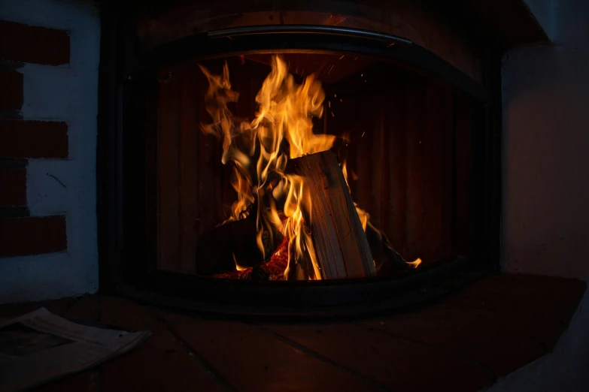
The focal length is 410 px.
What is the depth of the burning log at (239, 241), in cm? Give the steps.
Edges: (196, 269), (275, 226)
Actual span: about 30.6 cm
Apparent span = sqrt((275 - 196)^2 + (269 - 226)^2) = 90 px
Depth = focal length * actual span / apparent span = 410 * 30.6 / 90 = 139.4 cm
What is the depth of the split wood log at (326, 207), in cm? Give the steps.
Edges: (309, 154), (351, 278)
Actual span: about 35.5 cm
Apparent span = sqrt((351 - 309)^2 + (278 - 154)^2) = 131 px
Depth = focal length * actual span / apparent span = 410 * 35.5 / 131 = 111.1 cm
